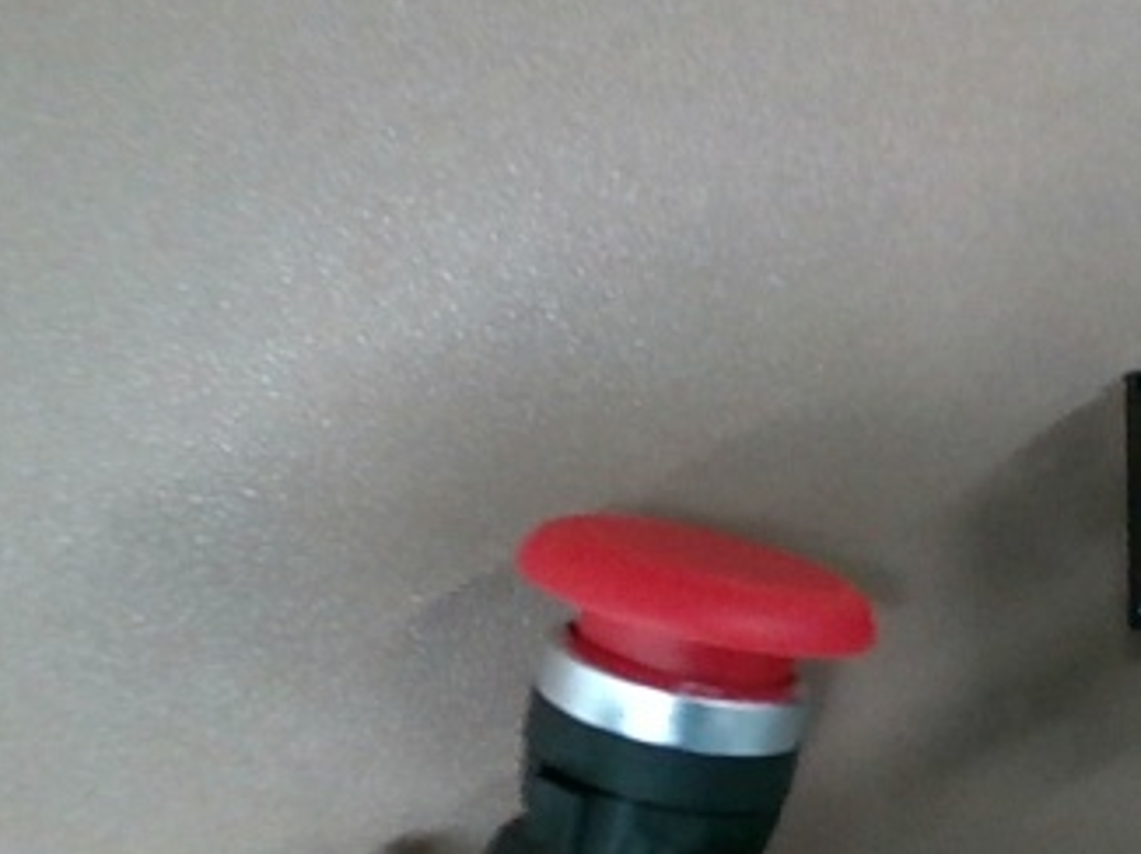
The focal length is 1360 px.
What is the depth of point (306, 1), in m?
0.164
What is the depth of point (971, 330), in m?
0.170
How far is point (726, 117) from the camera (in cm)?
16.8
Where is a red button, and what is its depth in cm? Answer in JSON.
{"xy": [691, 607], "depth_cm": 13.5}
